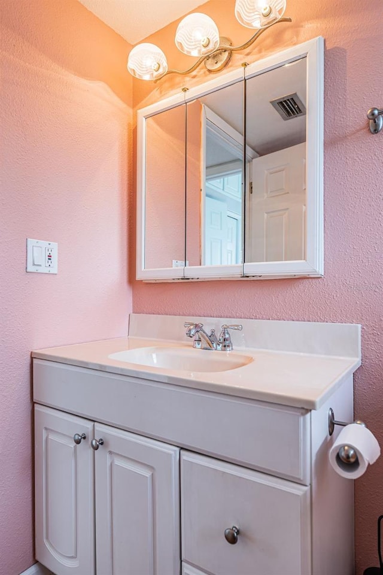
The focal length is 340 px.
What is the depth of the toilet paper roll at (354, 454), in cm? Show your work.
Opposite edges: (371, 431), (334, 470)
Physical size ≈ 10.1 cm
Apparent size = √((371 - 334)² + (470 - 431)²) = 54 px
Distance from the camera = focal length × physical size / apparent size = 340 × 10.1 / 54 = 63.6 cm
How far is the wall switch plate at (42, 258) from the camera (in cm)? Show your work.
Opposite edges: (42, 240), (42, 273)
Physical size ≈ 11.6 cm
Apparent size = 273 - 240 = 33 px
Distance from the camera = focal length × physical size / apparent size = 340 × 11.6 / 33 = 119.5 cm
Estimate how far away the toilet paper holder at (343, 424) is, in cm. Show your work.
Opposite edges: (328, 425), (365, 425)
Physical size ≈ 8.6 cm
Apparent size = 365 - 328 = 37 px
Distance from the camera = focal length × physical size / apparent size = 340 × 8.6 / 37 = 79.0 cm
